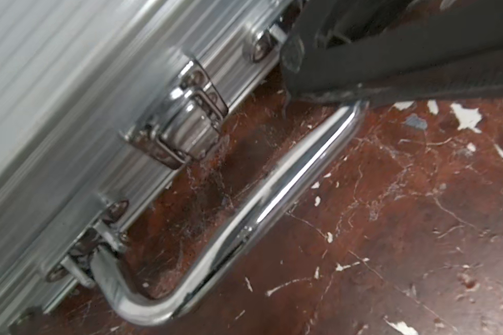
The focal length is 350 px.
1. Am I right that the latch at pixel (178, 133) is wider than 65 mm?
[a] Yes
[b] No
[b]
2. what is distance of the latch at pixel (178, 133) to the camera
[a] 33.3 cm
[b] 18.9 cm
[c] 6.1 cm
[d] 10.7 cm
[d]
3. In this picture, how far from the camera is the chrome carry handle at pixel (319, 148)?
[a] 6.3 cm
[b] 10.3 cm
[b]
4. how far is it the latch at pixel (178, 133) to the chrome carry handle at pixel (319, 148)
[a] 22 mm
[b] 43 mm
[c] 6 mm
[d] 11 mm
[b]
